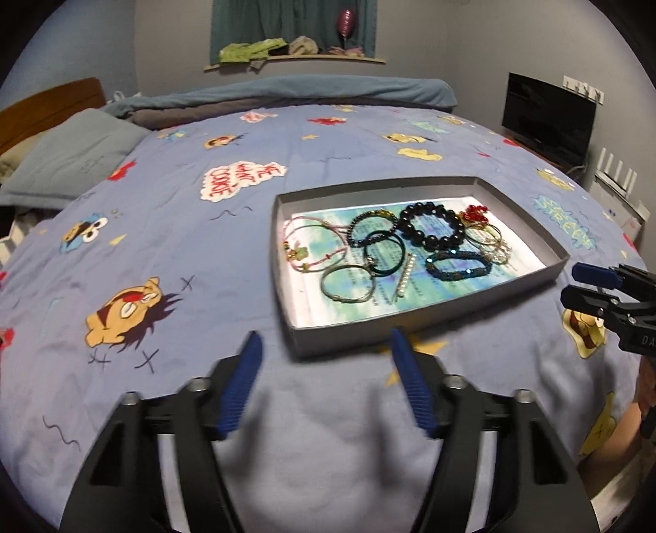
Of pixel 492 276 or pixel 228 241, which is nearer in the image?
pixel 492 276

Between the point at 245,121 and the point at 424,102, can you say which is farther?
the point at 424,102

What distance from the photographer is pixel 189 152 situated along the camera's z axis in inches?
20.96

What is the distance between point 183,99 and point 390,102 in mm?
981

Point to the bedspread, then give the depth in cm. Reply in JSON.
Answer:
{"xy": [172, 229], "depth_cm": 28.4}

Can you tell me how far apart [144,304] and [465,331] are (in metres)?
0.28

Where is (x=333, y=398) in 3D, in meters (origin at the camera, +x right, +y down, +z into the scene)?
(0.003, 0.081, 0.147)

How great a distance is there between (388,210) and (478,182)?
157 mm

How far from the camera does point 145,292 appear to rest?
0.21 metres

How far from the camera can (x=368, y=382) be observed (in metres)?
0.15

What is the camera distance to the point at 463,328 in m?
0.18

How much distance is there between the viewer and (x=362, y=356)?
0.17 m

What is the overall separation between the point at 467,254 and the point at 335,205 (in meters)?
0.16

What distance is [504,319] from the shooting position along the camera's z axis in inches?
7.00

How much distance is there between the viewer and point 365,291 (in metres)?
0.21

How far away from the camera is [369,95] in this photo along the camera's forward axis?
0.98 m

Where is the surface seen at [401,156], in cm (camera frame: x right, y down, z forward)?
(14.6, -22.9, 45.4)
